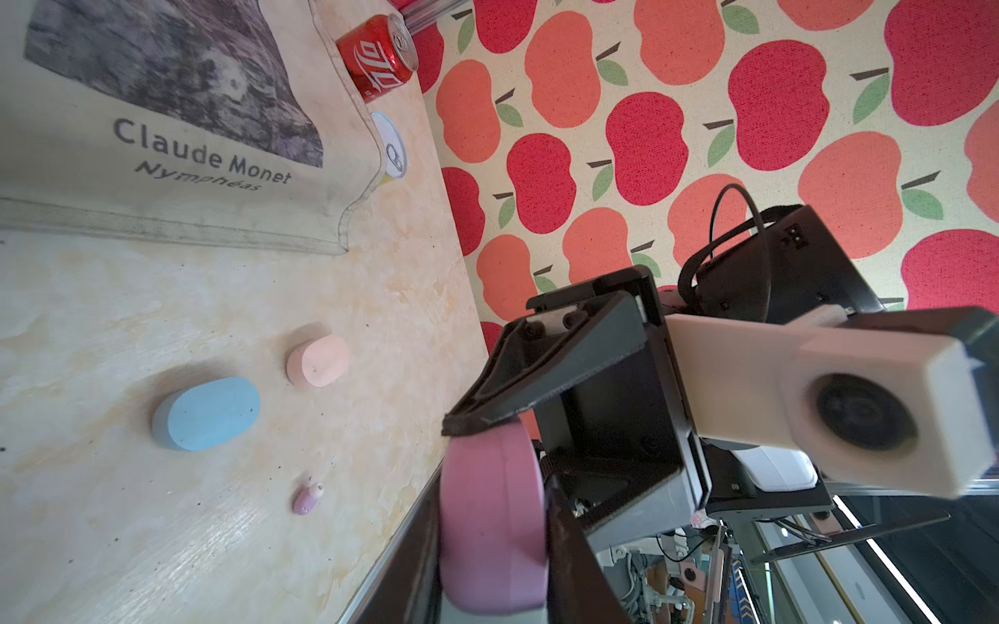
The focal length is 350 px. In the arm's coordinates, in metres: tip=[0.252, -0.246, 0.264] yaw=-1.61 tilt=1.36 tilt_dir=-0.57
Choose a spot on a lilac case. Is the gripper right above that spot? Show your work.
Lilac case: at (488, 517)
Spot straight below the gripper: (45, 515)
Gap right in the picture ≈ -0.014 m, after correcting for the viewing angle (in raw pixels, the point is right of the landing spot)
Gap up in the picture ≈ -0.004 m
Picture right, in the arm's axes = (cos(yaw), sin(yaw)) = (cos(-1.61), sin(-1.61)) = (-0.039, -0.999)
Picture up, in the arm's axes = (-sin(yaw), cos(yaw)) = (0.999, -0.039)
Move = gap right * picture right + gap up * picture up = -0.014 * (-0.039, -0.999) + (-0.004) * (0.999, -0.039) = (-0.003, 0.014) m
Goal = tip + move = (0.252, -0.246) + (-0.003, 0.014) = (0.249, -0.232) m
Distance to move = sqrt((-0.003)^2 + 0.014^2) = 0.014 m
Lined up (within 0.02 m)? 0.014 < 0.02, so yes
